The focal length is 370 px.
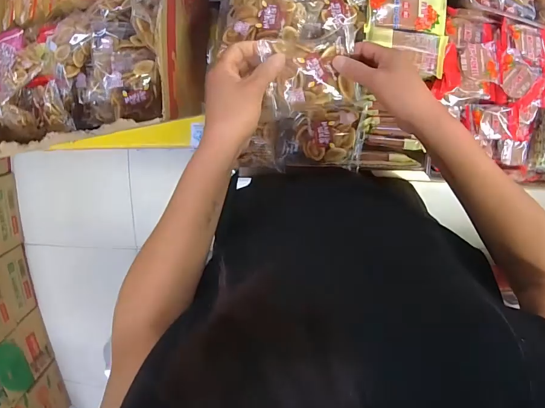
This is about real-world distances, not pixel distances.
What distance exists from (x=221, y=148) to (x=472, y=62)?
1.099 ft

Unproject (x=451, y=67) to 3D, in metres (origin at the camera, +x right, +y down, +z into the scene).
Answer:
(0.231, -0.180, 0.418)

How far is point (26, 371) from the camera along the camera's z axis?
1382mm

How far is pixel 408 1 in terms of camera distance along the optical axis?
387 millimetres

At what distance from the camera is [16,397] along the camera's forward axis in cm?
127.8

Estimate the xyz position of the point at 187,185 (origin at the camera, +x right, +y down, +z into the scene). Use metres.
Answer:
(-0.080, -0.017, 0.342)

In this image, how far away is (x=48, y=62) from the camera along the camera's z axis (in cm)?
42.7

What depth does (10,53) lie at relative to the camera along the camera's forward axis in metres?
0.453

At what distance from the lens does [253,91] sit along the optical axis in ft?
1.147

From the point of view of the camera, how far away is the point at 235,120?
34.5 centimetres

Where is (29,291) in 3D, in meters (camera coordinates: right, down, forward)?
(-1.196, 0.421, 1.497)

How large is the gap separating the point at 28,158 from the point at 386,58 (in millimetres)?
1600

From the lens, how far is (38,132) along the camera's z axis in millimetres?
461

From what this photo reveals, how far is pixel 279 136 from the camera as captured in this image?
46.8 centimetres
